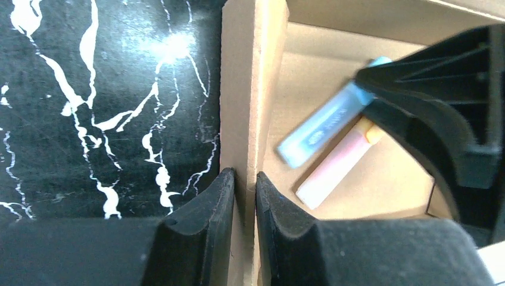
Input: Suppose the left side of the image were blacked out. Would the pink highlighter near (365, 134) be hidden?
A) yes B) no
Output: B
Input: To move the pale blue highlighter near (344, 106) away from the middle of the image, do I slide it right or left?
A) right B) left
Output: A
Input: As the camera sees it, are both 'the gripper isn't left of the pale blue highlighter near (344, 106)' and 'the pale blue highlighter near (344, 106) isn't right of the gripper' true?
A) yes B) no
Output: B
